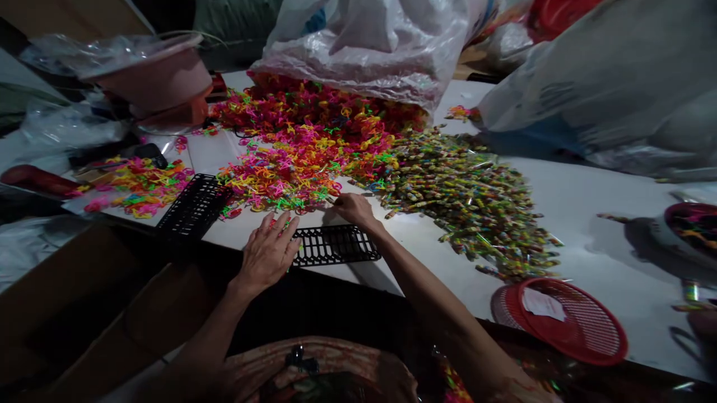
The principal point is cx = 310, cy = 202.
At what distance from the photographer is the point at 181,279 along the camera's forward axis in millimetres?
516

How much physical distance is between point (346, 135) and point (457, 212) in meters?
0.407

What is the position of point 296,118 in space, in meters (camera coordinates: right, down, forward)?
(-0.045, -0.367, 0.585)

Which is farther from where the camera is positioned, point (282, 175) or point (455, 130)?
point (455, 130)

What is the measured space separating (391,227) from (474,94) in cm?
88.7

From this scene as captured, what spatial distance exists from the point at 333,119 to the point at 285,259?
516 mm

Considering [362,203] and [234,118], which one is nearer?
[362,203]

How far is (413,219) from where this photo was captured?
43.0 cm

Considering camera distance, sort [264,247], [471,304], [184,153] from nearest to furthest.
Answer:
[264,247] < [471,304] < [184,153]

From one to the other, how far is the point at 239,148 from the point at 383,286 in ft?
2.049

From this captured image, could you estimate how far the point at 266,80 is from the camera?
21.00 inches

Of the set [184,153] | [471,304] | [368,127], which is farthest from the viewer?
[184,153]

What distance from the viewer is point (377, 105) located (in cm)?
51.0

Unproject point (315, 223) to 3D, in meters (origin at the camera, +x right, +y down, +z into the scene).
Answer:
(0.014, 0.065, 0.415)

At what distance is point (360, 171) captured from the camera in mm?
484

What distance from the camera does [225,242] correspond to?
393 millimetres

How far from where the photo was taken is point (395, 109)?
512 mm

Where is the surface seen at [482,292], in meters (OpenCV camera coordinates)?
(0.328, 0.227, 0.339)

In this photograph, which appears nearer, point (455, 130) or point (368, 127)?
point (368, 127)

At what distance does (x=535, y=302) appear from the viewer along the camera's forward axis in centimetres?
32.1

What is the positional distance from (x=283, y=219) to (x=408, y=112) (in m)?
0.559

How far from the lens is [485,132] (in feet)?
1.945

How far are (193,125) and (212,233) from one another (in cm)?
51.9
